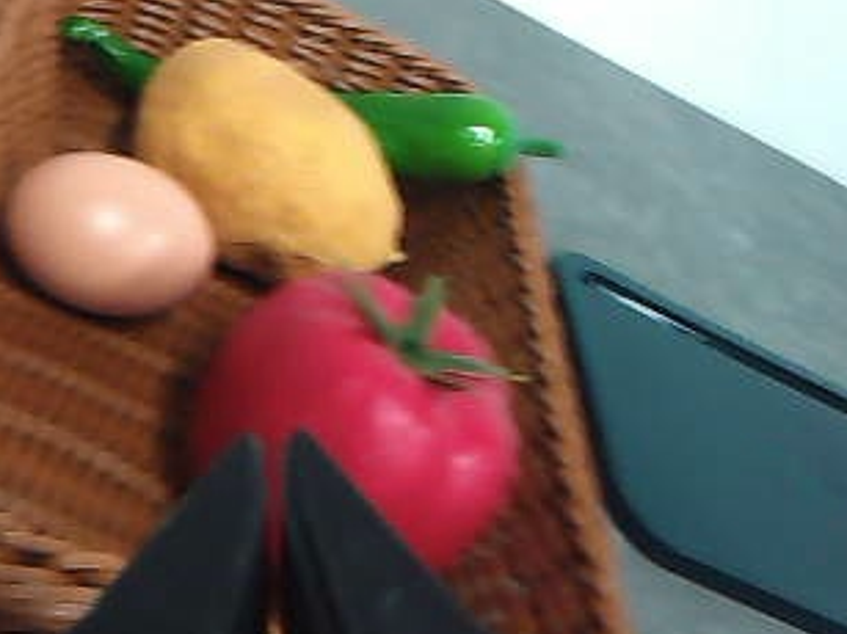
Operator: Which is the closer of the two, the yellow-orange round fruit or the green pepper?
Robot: yellow-orange round fruit
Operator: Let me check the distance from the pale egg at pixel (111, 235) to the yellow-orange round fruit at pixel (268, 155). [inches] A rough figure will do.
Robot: 2
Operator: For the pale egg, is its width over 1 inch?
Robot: yep
